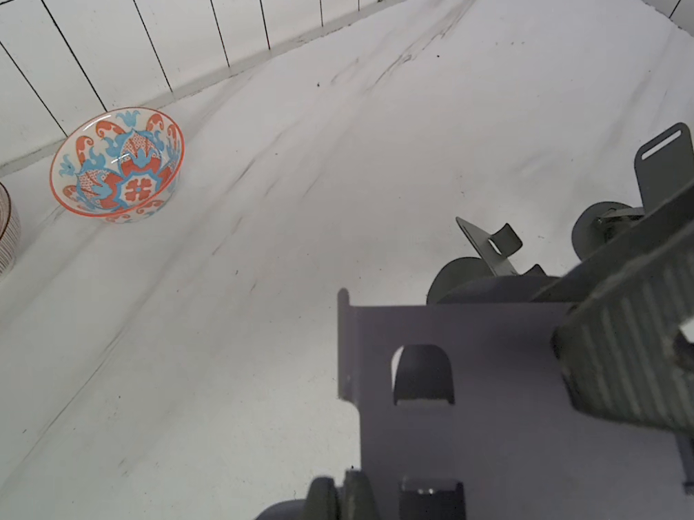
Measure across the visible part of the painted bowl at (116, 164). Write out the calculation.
Real size ≈ 11.3 cm
Edges: (59, 147), (177, 177)
Apparent size = √((177 − 59)² + (177 − 147)²) = 122 px
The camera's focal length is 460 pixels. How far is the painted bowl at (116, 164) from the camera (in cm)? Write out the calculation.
Distance = focal length × real size / apparent size = 460 × 11.3 / 122 = 42.6 cm
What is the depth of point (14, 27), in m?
0.446
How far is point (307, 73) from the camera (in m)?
0.537
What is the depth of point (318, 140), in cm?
48.5
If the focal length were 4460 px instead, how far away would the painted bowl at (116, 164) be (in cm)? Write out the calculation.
Distance = focal length × real size / apparent size = 4460 × 11.3 / 122 = 413.1 cm
